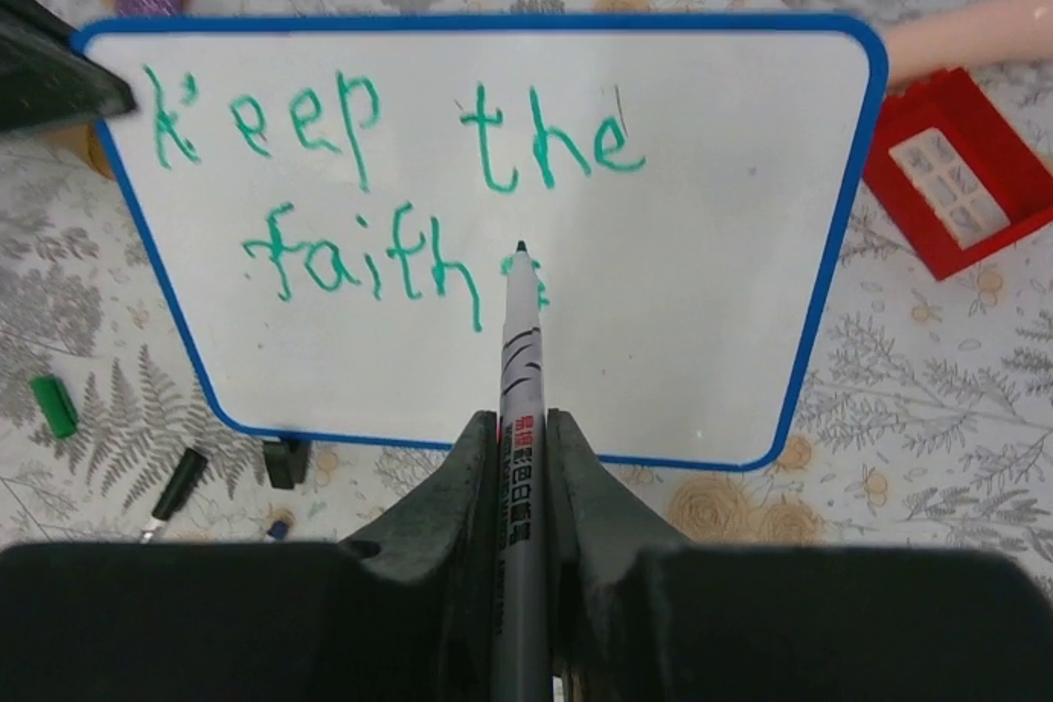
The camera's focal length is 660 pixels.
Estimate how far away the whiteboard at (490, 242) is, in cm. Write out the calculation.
True size ≈ 29.6 cm
Edge pixels: (147, 245), (840, 240)
Size in the image = √((840 - 147)² + (245 - 240)²) = 693 px
Depth = focal length × true size / size in the image = 660 × 29.6 / 693 = 28.2 cm
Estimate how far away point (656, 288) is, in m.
0.281
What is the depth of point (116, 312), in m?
0.415
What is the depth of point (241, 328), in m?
0.317
